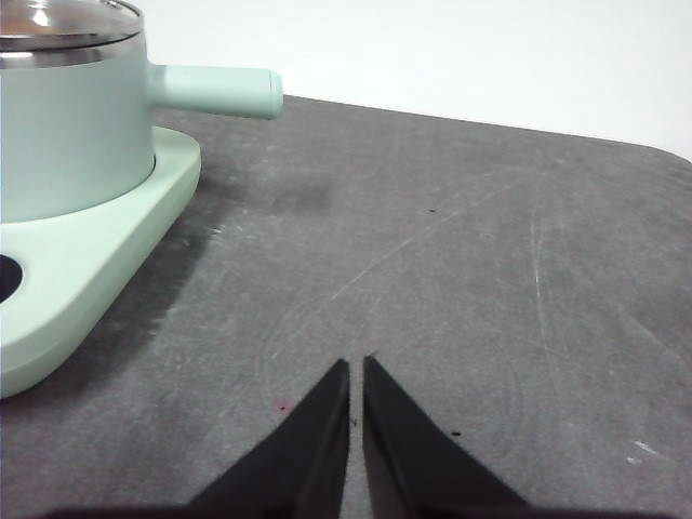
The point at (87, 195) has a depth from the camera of 0.28m.
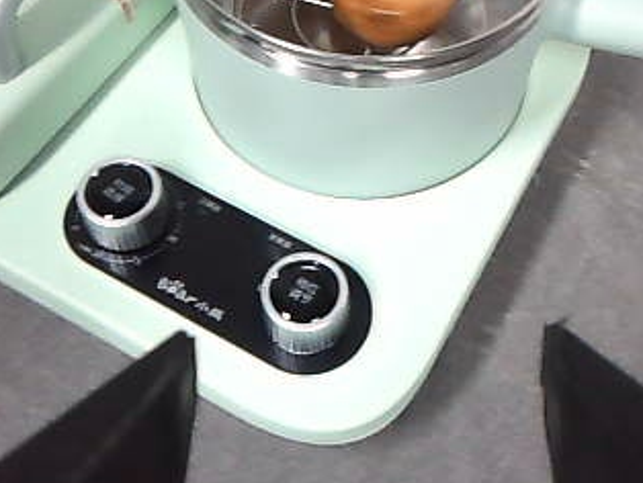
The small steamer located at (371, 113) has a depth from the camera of 0.33m.
